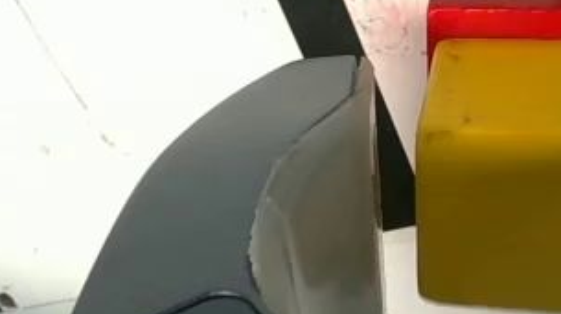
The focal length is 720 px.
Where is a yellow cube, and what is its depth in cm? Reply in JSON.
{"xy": [539, 131], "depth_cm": 12.0}
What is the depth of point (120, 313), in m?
0.074
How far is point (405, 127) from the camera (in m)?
0.215
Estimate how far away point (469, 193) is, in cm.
12.4
